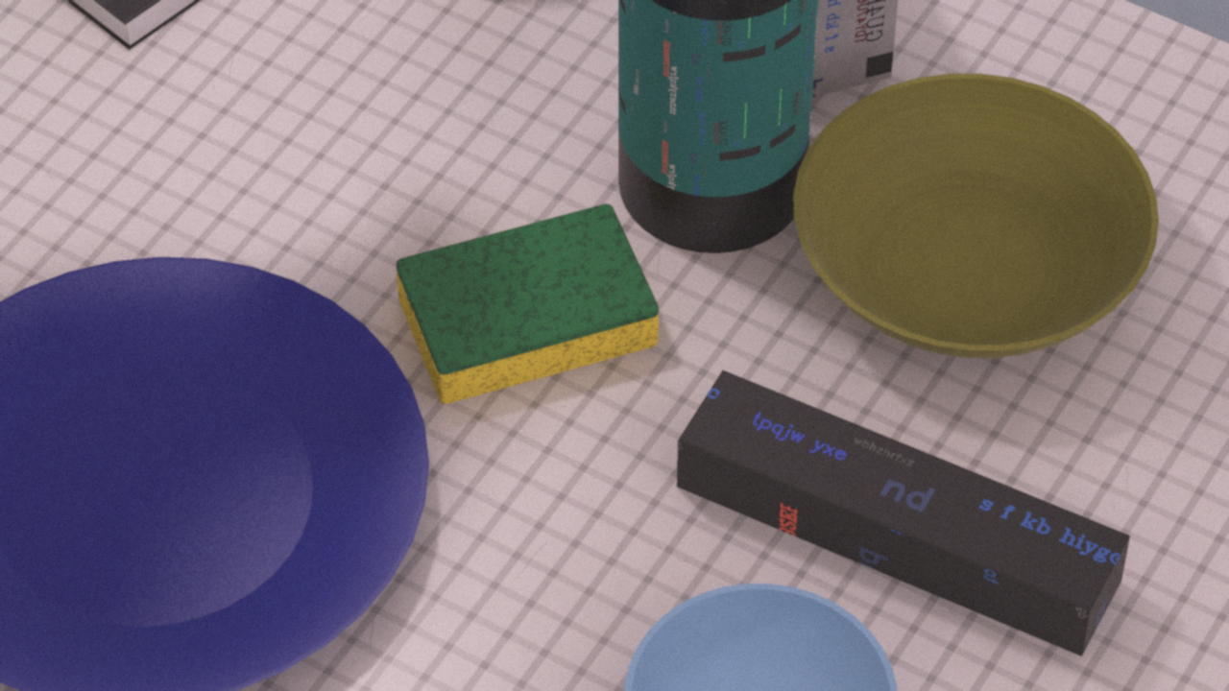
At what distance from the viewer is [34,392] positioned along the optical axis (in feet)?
5.248

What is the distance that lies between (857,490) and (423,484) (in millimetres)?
186

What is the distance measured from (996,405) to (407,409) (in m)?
0.261

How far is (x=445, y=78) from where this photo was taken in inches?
67.94

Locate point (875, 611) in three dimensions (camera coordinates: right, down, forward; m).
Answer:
(0.111, 0.113, 1.535)

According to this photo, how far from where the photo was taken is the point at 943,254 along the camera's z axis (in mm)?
1652

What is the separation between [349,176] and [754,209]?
0.194 m

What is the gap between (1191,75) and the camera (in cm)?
172.7

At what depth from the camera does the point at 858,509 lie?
1.525 metres

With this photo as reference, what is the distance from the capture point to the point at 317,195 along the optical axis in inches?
66.14

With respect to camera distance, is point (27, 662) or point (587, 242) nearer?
point (27, 662)

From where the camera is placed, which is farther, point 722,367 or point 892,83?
point 892,83

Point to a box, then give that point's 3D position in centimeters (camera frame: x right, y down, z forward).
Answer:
[902,512], at (12.1, 7.0, 152.4)

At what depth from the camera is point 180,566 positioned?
154.5 cm

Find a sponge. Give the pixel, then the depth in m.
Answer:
(527,302), 1.604 m

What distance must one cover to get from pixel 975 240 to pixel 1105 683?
24.2cm

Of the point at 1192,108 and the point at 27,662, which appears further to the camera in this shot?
the point at 1192,108

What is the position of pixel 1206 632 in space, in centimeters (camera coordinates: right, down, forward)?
(25.1, 12.2, 152.8)

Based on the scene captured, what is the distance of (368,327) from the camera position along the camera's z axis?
5.352 feet
